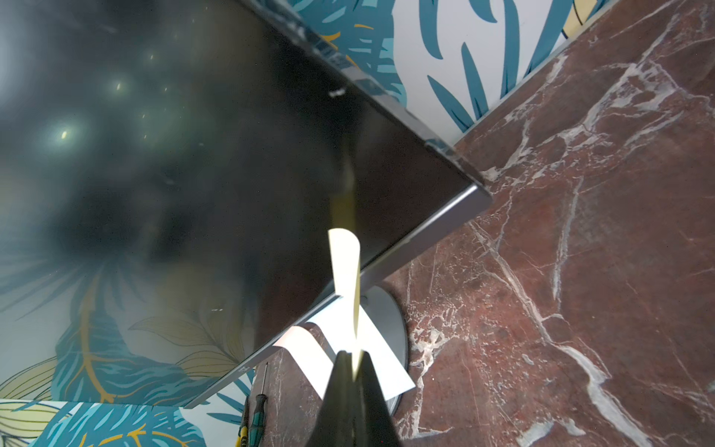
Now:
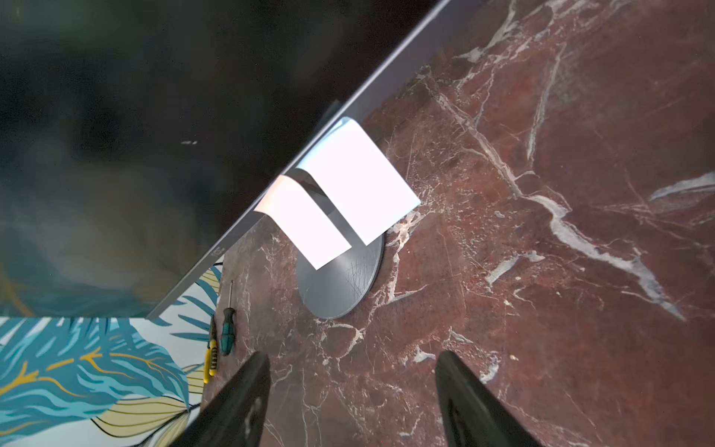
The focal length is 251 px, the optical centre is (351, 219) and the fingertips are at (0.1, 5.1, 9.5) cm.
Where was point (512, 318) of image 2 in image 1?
out of view
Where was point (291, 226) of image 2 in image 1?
[305, 363]
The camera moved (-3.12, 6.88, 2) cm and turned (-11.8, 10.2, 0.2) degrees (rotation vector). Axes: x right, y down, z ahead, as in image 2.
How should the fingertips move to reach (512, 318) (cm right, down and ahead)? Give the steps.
Match in image 1: out of view, so can't triangulate
Estimated depth ≈ 21.3 cm
Right of the camera ≈ 13.8 cm
Down from the camera ≈ 7.9 cm
From the fingertips = (right, down, depth) - fingertips = (13.8, 7.9, 21.3) - (0.1, 5.1, 9.5) = (13.7, 2.8, 11.8) cm
If I closed now, would that point be between the fingertips? no
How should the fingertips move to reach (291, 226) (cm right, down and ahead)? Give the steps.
Match in image 1: (305, 363)
Lens distortion: small, but non-square pixels can throw off triangulation
Estimated depth ≈ 21.8 cm
Right of the camera = (x - centre x) · depth / focal length = (291 - 351) · 21.8 / 251 = -5.2 cm
Down from the camera = (y - centre y) · depth / focal length = (226 - 219) · 21.8 / 251 = 0.6 cm
From the fingertips = (right, down, depth) - fingertips = (-5.2, 0.6, 21.8) - (0.1, 5.1, 9.5) = (-5.3, -4.5, 12.3) cm
If I closed now, would that point be between the fingertips? no
